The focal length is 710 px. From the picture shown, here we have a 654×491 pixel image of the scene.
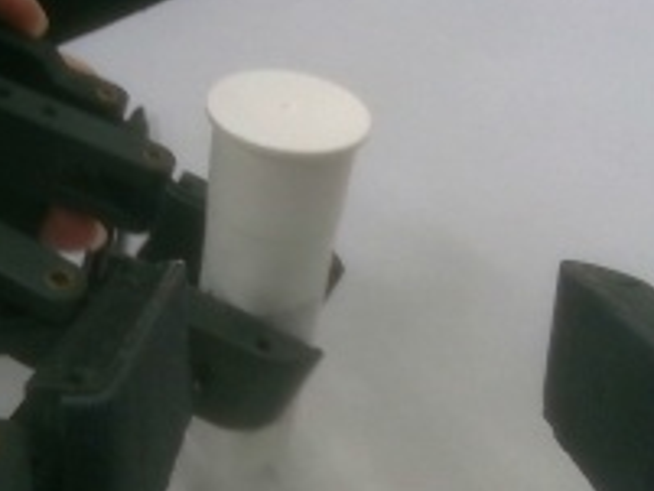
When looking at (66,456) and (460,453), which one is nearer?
(66,456)

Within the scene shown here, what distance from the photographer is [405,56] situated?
0.340m

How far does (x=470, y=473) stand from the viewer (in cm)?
17.3

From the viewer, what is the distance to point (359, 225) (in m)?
0.252

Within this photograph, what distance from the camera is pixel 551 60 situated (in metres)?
0.314

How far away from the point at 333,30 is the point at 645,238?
212 mm

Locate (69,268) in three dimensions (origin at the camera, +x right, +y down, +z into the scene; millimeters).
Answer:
(-44, 4, 119)

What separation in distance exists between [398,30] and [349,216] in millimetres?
146

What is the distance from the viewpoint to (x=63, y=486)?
2.50 inches

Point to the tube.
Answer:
(278, 199)

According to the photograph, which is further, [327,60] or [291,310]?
[327,60]

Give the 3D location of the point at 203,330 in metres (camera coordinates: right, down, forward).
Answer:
(-0.022, 0.015, 0.123)

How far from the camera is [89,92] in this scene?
157 mm

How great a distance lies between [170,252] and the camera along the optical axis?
15.5 cm

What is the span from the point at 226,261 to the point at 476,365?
0.094 meters

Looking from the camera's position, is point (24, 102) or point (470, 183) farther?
point (470, 183)

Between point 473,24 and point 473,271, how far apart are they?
0.572ft

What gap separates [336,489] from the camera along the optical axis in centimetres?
17.5
